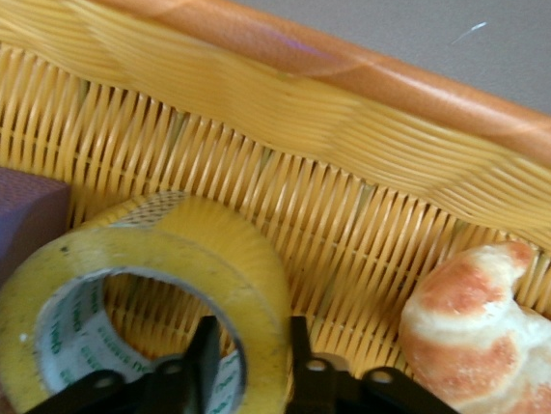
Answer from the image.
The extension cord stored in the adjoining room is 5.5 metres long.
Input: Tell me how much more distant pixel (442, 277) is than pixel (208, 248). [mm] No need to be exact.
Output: 22 mm.
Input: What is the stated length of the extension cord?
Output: 5.5 metres
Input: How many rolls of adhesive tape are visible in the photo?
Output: One roll
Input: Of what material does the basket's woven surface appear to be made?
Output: Wicker or a similar woven material
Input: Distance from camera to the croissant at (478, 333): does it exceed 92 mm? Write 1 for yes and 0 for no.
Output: 1
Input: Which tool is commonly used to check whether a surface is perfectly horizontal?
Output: A spirit level
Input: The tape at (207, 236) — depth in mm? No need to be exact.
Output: 126 mm.
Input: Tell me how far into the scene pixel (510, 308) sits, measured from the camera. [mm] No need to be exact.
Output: 138 mm.
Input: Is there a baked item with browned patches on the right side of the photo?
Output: Yes, a baked item with browned patches is visible on the right.
